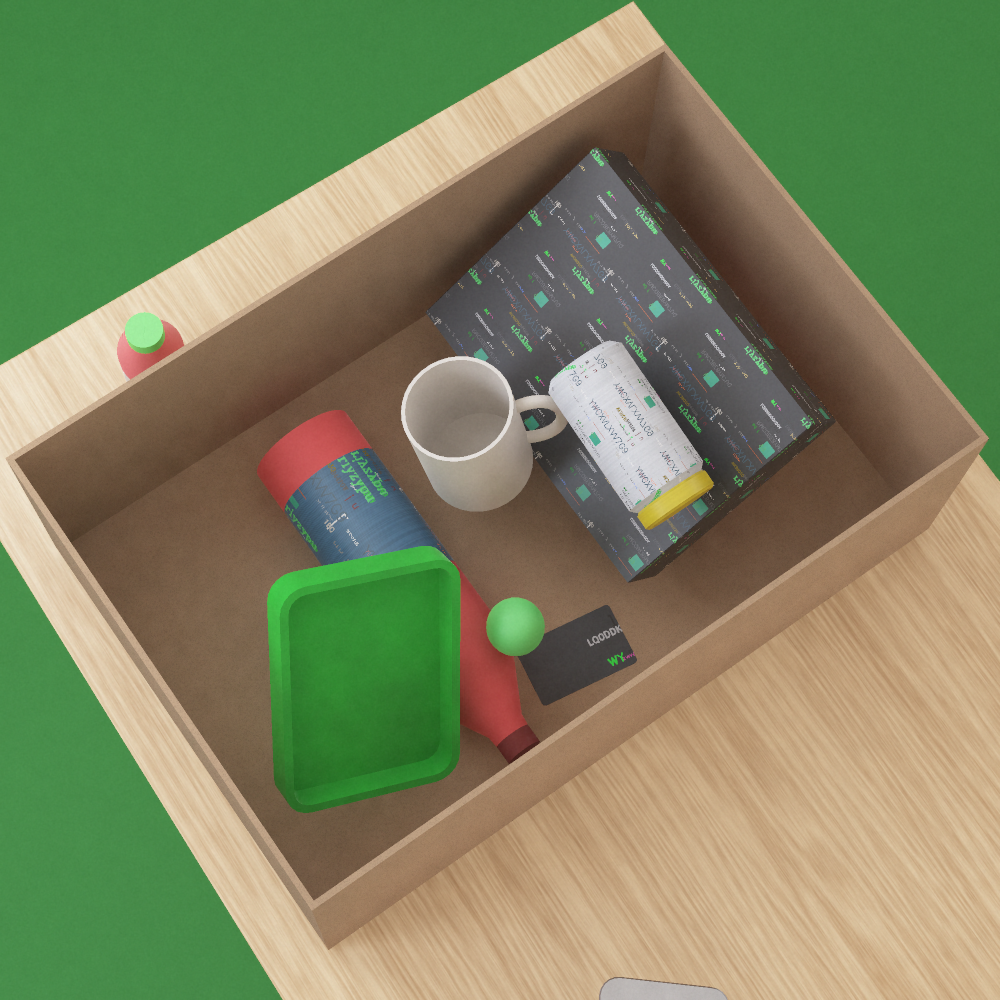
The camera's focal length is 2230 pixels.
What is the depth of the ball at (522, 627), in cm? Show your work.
True span: about 4.4 cm
Endpoints: (486, 627), (544, 627)
Span in the image = 544 - 486 = 58 px
Depth = focal length * true span / span in the image = 2230 * 4.4 / 58 = 169.2 cm
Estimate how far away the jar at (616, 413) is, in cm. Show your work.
True span: about 13.5 cm
Endpoints: (578, 358), (681, 508)
Span in the image = sqrt((681 - 578)^2 + (508 - 358)^2) = 182 px
Depth = focal length * true span / span in the image = 2230 * 13.5 / 182 = 165.4 cm
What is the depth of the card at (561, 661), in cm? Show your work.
True span: about 8.5 cm
Endpoints: (529, 678), (622, 632)
Span in the image = sqrt((622 - 529)^2 + (678 - 632)^2) = 104 px
Depth = focal length * true span / span in the image = 2230 * 8.5 / 104 = 182.3 cm
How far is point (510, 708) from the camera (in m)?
1.733
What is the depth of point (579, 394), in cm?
166.2
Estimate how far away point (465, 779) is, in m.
1.776
